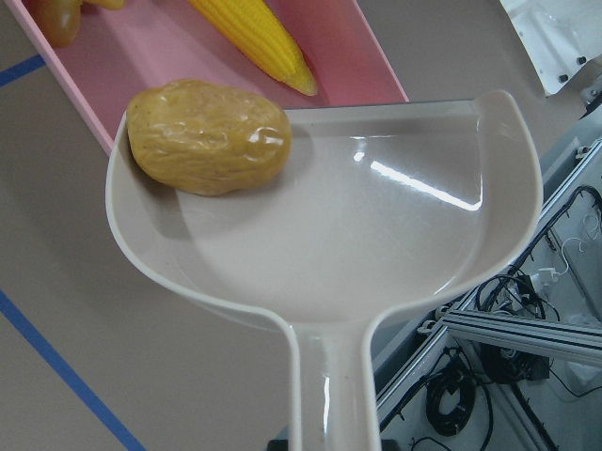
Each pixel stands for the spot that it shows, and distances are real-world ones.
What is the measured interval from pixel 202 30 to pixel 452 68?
1.056 ft

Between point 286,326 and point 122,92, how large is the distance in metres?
0.318

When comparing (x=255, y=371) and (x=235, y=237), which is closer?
(x=235, y=237)

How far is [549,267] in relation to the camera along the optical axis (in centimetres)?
176.7

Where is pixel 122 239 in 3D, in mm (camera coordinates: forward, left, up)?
(190, 78, -5)

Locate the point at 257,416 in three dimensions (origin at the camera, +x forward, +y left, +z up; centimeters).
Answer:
(42.5, 4.3, -18.3)

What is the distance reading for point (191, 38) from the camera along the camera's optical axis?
1.364ft

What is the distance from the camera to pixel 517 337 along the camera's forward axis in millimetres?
1273

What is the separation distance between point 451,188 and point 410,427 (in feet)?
4.492

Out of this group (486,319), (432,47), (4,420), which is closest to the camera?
(4,420)

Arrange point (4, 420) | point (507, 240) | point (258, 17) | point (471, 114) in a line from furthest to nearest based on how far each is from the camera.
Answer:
point (258, 17) > point (4, 420) > point (471, 114) > point (507, 240)

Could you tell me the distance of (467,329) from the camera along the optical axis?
1.452m

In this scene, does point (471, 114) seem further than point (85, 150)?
No

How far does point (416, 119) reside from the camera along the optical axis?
26.2cm

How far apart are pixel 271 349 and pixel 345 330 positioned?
11.57 inches

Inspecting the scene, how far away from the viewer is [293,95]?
0.457 metres

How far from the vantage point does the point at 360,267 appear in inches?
9.15

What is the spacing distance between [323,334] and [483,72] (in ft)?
1.797

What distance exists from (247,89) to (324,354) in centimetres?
34.3

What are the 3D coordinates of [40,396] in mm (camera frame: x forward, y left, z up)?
(349, 209, -135)

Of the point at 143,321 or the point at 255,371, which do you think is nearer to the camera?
the point at 143,321

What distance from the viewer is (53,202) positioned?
14.15 inches

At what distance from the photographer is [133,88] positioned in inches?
15.33
